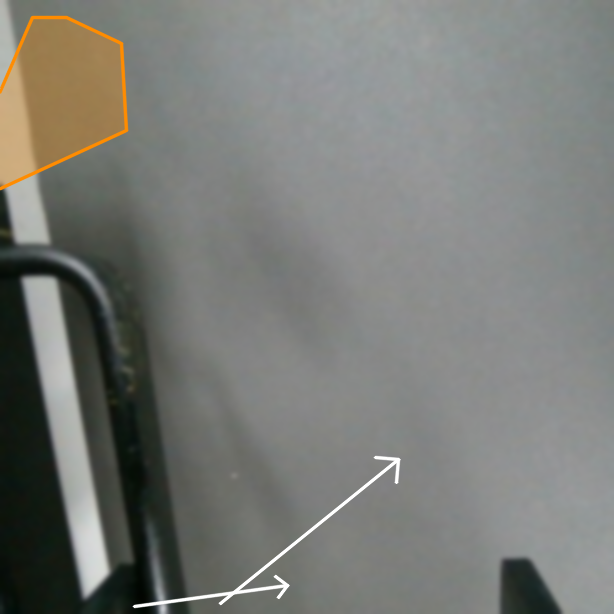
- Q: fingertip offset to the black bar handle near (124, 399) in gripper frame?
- 0.043 metres to the left / 0.060 metres up / 0.029 metres back
